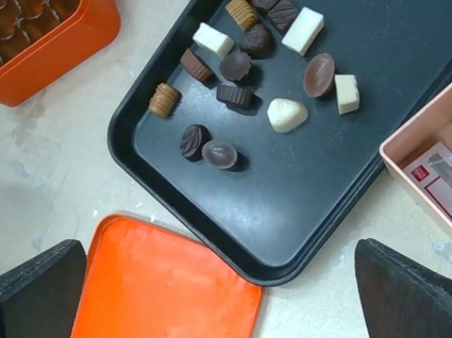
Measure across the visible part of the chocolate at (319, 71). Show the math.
Physical span ≈ 3.6 cm
Edge pixels: (316, 96), (323, 53)
Apparent span = √((323 - 316)² + (96 - 53)²) = 44 px
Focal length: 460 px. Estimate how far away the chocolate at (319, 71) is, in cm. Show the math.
Distance = focal length × physical span / apparent span = 460 × 3.6 / 44 = 37.6 cm
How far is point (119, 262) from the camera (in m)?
0.465
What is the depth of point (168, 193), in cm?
44.0
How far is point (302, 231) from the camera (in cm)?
39.6
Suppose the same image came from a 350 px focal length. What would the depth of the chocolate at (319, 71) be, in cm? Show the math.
Distance = focal length × physical span / apparent span = 350 × 3.6 / 44 = 28.6 cm
